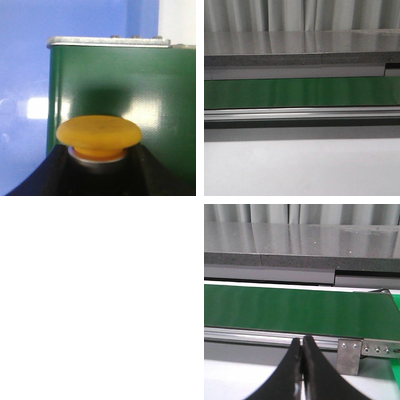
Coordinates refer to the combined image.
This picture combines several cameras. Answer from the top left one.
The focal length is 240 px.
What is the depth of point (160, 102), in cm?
14.8
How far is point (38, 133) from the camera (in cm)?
21.6
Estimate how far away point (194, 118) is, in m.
0.147
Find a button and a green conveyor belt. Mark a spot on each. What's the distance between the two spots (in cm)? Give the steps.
Button: pixel (98, 133), depth ≈ 11.0 cm
Green conveyor belt: pixel (177, 122), depth ≈ 14.8 cm
Difference across the image ≈ 4.8 cm
Depth difference = 14.8 - 11.0 = 3.8 cm
Distance = √(difference across the image² + depth difference²) = √(4.8² + 3.8²) = 6.1 cm
